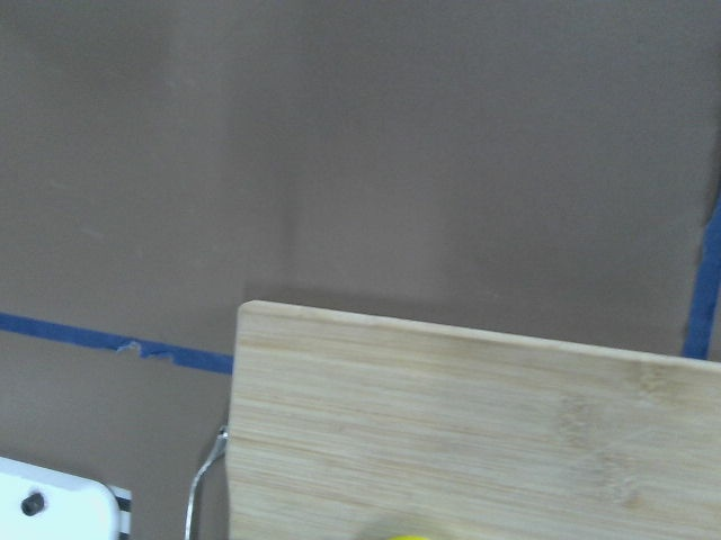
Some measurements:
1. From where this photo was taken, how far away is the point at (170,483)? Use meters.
Roughly 0.292 m.
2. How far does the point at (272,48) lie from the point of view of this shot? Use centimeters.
Maybe 25.9 cm.
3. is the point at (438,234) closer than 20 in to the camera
Yes
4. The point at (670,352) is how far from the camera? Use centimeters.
Its depth is about 24.0 cm.
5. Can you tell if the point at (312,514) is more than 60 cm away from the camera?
No
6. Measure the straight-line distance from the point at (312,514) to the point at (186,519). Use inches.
~3.2 in
